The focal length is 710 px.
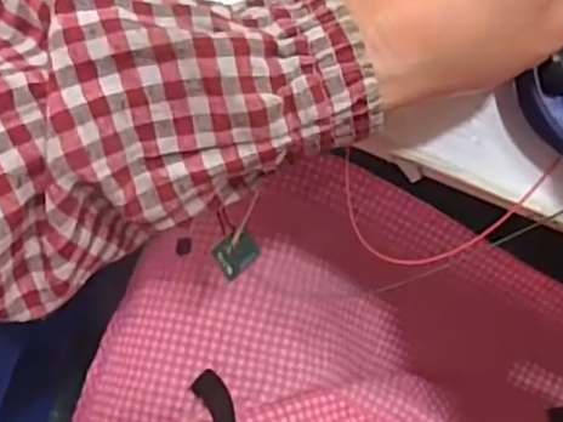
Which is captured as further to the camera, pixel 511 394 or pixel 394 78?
pixel 511 394

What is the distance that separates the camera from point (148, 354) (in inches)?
17.36

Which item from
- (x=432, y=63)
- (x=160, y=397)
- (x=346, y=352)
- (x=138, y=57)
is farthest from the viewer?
(x=346, y=352)

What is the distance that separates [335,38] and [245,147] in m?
0.04

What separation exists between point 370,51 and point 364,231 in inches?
11.15

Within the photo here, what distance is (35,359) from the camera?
0.68 m

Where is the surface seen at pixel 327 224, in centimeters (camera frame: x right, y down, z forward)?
(3.1, 0.9, 48.4)

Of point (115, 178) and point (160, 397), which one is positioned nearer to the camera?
point (115, 178)

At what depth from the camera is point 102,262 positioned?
237 millimetres

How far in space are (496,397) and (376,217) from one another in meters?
0.16

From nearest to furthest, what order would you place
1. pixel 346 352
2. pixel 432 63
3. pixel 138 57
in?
pixel 138 57, pixel 432 63, pixel 346 352

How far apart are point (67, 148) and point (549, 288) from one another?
428 mm

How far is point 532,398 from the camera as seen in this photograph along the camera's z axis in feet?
1.71

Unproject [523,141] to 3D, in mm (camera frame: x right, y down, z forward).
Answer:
(101, -29, 301)

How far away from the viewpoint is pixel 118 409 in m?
0.44

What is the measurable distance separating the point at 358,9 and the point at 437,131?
91 mm

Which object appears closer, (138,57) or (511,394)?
(138,57)

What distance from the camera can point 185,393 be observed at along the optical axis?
431 millimetres

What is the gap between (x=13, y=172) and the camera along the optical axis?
201 millimetres

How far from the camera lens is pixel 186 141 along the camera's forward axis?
0.698 ft

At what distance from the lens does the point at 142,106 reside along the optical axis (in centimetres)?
20.5

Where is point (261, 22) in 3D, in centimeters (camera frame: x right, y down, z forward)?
(-0.6, -5.8, 22.0)

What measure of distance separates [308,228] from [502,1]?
10.77 inches
